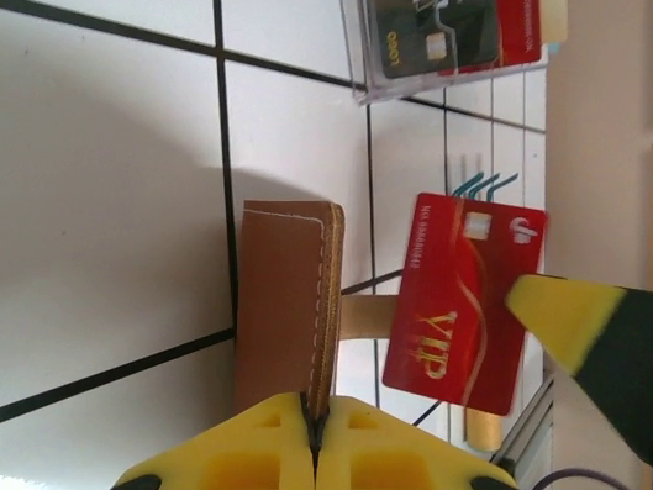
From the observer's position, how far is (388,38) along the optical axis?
239mm

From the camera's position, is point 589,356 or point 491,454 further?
point 491,454

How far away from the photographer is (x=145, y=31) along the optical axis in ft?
0.474

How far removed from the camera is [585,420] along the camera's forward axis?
633 millimetres

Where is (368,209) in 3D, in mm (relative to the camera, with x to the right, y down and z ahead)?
(21, -19, 254)

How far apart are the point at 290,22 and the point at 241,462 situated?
0.582 ft

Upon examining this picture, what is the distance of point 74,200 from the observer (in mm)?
129

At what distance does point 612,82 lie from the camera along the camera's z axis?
0.567m

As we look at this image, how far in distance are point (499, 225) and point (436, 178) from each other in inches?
4.92

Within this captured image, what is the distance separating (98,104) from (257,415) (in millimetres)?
101

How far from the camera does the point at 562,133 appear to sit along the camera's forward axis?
1.962 feet

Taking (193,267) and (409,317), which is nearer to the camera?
(193,267)

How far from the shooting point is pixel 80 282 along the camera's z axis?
132 mm

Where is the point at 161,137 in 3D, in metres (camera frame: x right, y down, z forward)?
(-0.052, -0.034, 0.151)

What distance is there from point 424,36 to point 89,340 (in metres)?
0.197

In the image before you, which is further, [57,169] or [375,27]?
[375,27]

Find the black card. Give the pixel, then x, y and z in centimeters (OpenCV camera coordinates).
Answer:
(428, 8), at (4.8, -11.2, 23.1)

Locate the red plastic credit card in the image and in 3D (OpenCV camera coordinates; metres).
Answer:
(459, 303), at (0.055, 0.024, 0.203)

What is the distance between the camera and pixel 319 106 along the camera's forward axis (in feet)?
0.710
